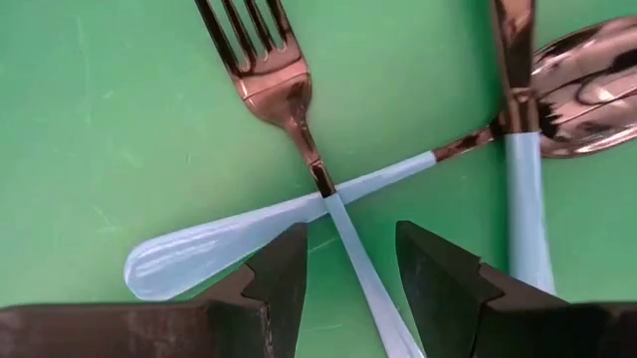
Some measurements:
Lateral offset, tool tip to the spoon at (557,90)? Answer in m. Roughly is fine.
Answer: right by 0.07 m
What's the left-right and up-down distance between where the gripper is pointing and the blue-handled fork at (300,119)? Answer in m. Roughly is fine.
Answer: left by 0.02 m, then up by 0.04 m
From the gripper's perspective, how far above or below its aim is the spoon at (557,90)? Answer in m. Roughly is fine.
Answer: up by 0.05 m
